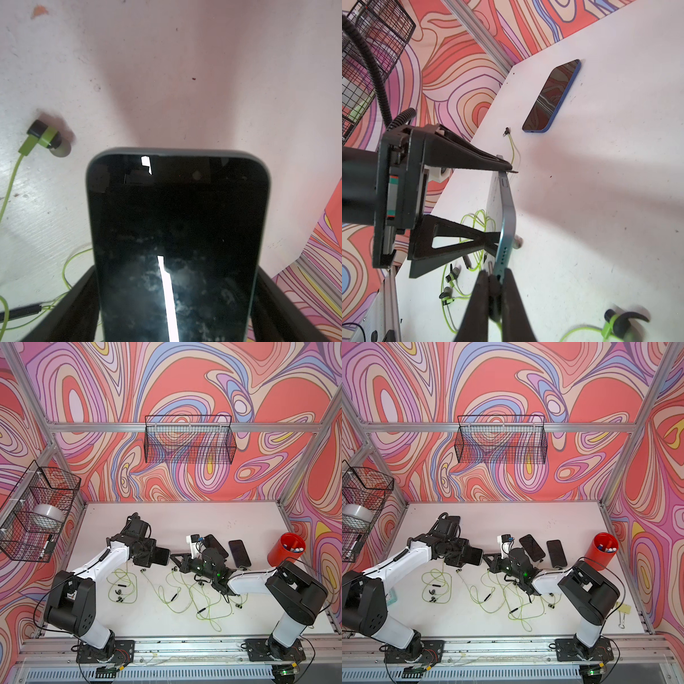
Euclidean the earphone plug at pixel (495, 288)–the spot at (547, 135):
29.2cm
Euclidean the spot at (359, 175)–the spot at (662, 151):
27.3cm
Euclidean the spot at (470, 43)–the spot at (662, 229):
68.9cm
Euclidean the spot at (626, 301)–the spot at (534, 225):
12.4cm
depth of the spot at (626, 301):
16.7cm
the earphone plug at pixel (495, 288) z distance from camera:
8.2cm
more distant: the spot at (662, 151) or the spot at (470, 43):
the spot at (470, 43)
